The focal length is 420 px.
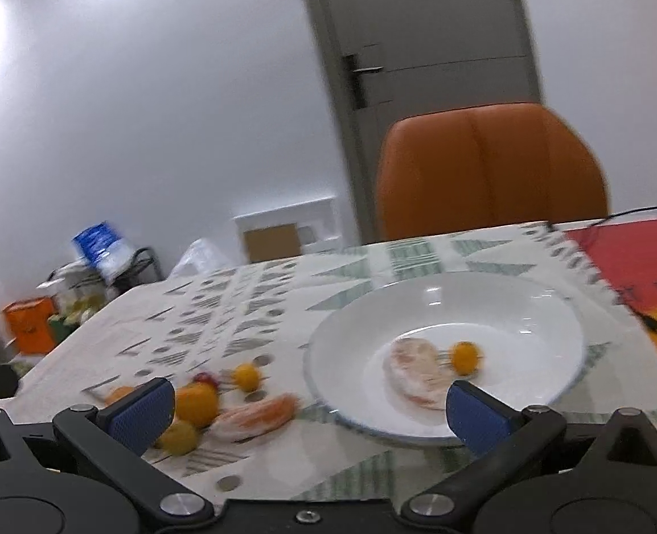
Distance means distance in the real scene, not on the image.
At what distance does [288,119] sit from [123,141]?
0.81m

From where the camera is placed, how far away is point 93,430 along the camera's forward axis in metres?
0.07

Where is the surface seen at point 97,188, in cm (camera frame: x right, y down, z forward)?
(-116.6, -40.9, 190.3)

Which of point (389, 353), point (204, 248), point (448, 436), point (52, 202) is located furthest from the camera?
point (52, 202)

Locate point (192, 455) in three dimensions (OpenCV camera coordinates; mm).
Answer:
(-101, 140, 283)

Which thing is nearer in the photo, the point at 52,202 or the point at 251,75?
the point at 251,75

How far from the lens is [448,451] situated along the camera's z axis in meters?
0.24

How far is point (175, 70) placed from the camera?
165.4 cm

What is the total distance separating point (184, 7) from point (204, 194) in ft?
2.88

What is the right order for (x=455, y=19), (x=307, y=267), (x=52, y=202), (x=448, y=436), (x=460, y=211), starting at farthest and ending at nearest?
1. (x=52, y=202)
2. (x=455, y=19)
3. (x=460, y=211)
4. (x=307, y=267)
5. (x=448, y=436)

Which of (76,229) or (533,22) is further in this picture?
(76,229)

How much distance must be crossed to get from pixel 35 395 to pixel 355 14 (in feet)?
5.51

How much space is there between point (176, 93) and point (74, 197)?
810 mm

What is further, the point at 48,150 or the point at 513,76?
the point at 48,150

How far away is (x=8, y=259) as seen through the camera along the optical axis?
213.3 cm

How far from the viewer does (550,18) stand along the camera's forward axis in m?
1.21

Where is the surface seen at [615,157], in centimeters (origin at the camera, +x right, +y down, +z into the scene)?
(91.0, -35.1, 109.1)

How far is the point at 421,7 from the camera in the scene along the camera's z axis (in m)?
1.46

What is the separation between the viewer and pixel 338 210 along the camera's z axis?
1.82m

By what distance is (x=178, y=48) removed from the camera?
1.61 metres

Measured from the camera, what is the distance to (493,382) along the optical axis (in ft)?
0.93

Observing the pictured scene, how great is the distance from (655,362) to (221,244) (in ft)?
6.12

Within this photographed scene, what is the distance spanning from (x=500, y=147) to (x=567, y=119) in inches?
34.10
